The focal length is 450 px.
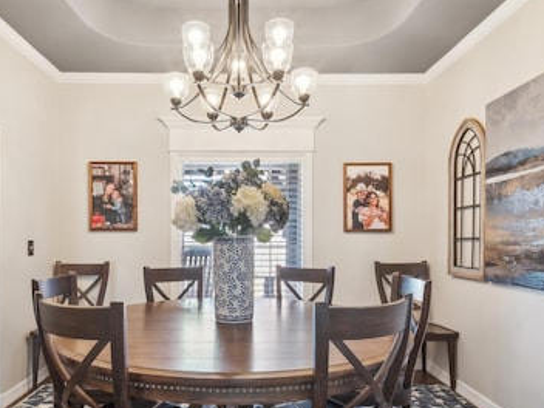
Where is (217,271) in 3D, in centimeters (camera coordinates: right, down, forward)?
(-27, 33, 216)

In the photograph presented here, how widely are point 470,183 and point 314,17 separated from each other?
1.74 m

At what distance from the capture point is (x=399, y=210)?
4.17 m

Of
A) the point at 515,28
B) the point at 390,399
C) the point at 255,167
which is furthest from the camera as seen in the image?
the point at 515,28

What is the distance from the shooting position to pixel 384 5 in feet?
11.4

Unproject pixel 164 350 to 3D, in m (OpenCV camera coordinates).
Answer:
(-0.40, 0.55, 1.64)

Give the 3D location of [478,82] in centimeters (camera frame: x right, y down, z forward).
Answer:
(145, -84, 338)

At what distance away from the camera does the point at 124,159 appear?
4051 mm

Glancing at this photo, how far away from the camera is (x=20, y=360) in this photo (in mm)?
3177

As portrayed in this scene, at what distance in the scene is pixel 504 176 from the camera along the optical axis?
9.61 ft

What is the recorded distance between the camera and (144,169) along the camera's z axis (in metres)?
4.06

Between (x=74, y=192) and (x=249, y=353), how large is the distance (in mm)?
2991

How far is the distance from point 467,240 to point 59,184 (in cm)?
343

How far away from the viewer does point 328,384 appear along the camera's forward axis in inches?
57.3

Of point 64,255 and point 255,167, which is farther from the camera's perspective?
point 64,255

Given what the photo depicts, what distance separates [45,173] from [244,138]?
1.73m

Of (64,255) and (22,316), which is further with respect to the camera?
(64,255)

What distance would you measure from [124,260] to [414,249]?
103 inches

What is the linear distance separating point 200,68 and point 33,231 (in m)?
2.13

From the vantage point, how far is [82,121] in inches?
159

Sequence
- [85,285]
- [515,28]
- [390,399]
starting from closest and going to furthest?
[390,399]
[515,28]
[85,285]

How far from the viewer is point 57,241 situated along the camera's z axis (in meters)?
3.90

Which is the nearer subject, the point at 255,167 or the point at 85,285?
the point at 255,167
